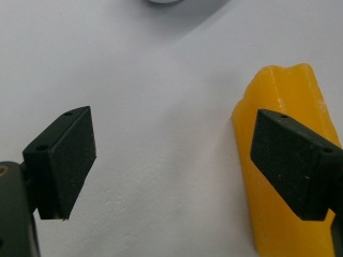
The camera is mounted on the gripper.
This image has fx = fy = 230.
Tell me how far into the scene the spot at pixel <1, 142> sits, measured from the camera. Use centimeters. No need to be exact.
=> 18 cm.
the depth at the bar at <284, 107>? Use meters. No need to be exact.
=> 0.13 m.
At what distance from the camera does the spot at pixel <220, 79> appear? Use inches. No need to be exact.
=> 8 in.
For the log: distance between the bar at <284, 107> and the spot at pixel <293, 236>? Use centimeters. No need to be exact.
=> 7 cm.
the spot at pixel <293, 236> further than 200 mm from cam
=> No.
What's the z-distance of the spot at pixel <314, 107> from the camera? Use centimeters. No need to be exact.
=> 13 cm.
